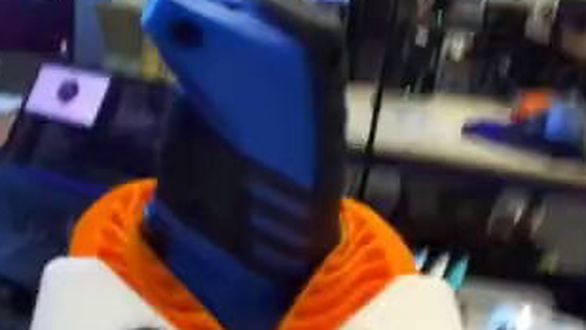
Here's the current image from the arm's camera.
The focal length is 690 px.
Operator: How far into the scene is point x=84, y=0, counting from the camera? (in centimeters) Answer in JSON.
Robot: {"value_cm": 322.3}
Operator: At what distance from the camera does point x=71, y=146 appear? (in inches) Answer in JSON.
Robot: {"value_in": 45.4}
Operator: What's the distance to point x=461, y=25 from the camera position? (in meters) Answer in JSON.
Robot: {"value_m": 5.457}
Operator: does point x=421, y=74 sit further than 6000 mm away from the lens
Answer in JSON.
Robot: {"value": false}
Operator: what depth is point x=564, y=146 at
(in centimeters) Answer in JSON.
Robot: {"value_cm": 242.7}
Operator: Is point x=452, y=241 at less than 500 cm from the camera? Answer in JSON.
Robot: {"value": true}
